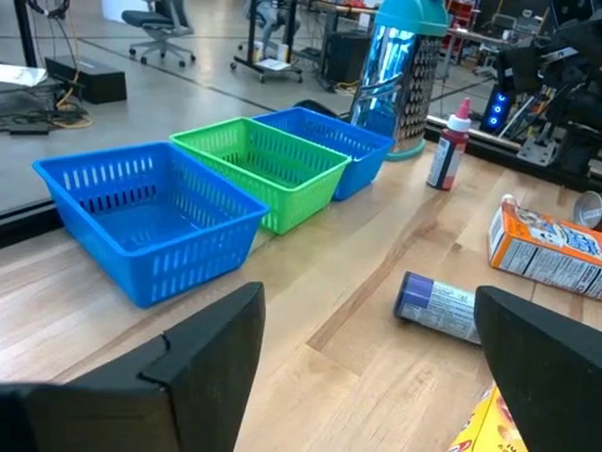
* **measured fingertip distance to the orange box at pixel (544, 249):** 0.384 m
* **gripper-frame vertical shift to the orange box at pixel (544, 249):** 0.111 m down
